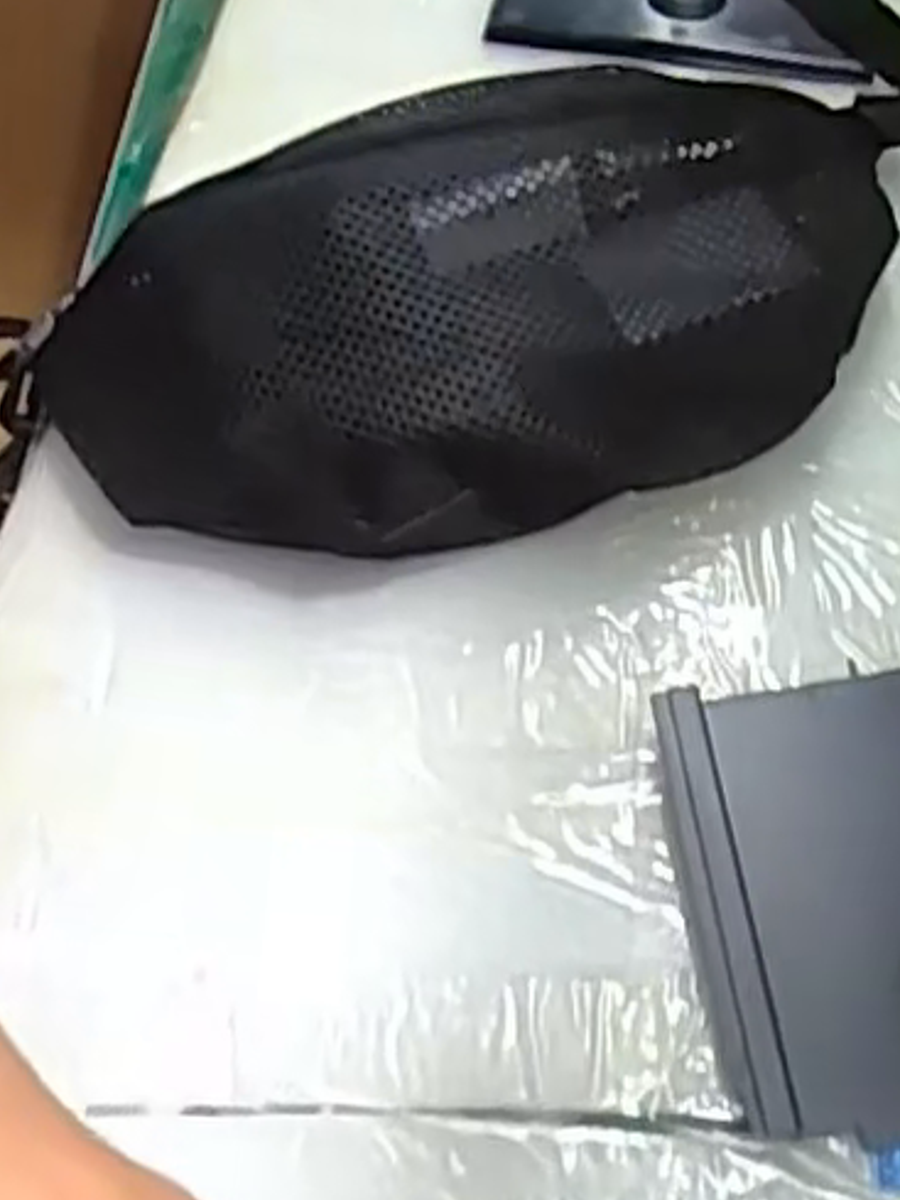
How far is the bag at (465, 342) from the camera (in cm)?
45.7
